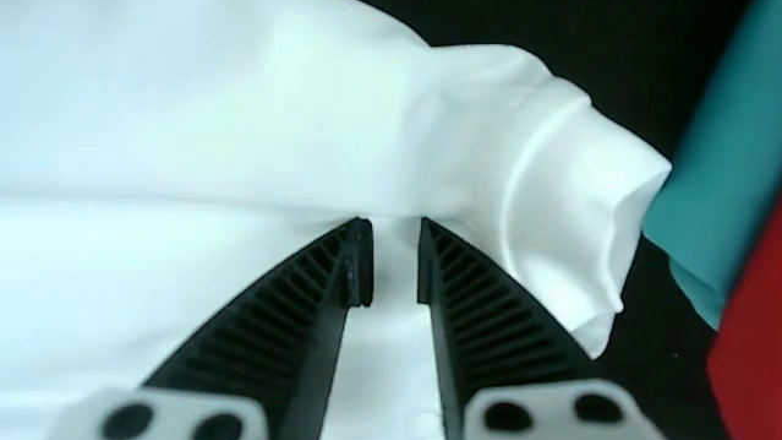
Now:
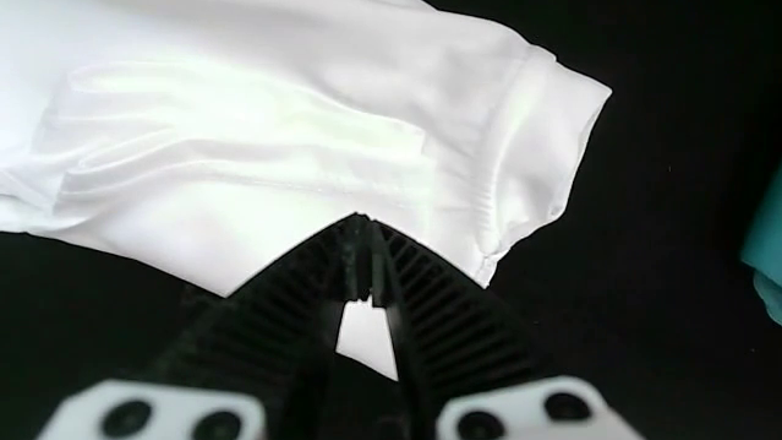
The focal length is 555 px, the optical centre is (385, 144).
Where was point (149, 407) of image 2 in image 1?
on the gripper
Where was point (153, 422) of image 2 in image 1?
on the gripper
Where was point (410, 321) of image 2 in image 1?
on the gripper
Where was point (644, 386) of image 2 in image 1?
hidden
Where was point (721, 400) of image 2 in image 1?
hidden
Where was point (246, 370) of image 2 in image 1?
on the gripper
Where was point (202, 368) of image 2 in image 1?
on the gripper
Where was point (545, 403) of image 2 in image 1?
on the gripper
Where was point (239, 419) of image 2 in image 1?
on the gripper
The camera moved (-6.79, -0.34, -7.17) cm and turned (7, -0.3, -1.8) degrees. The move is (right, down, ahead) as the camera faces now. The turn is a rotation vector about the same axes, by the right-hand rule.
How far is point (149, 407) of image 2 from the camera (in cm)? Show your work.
Match in image 1: it moves with the camera, so can't triangulate
Depth ≈ 7.3 cm
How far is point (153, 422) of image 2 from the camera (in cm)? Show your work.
Match in image 1: it moves with the camera, so can't triangulate
Depth ≈ 7.1 cm
